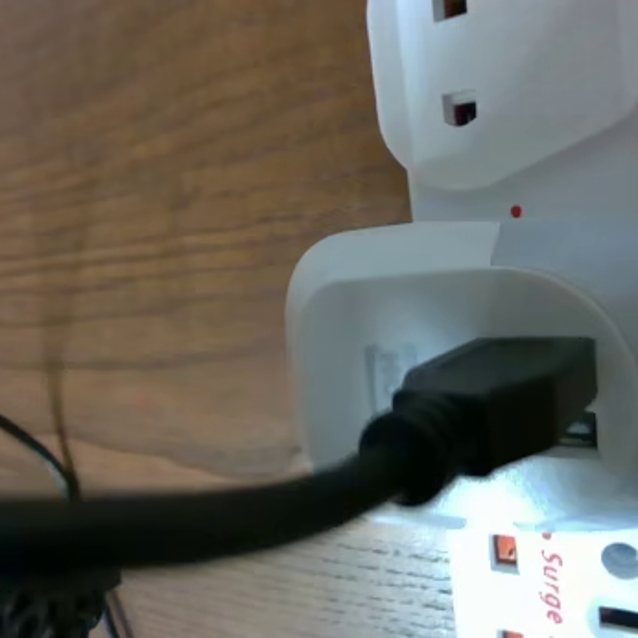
Does the ray from the fingers go within 2 centimeters of the white adapter at pixel (412, 288)? (Y/N) Answer: N
The white adapter at pixel (412, 288) — how far ahead of the fingertips along the approach axis? No need to be exact. Answer: 1 centimeter
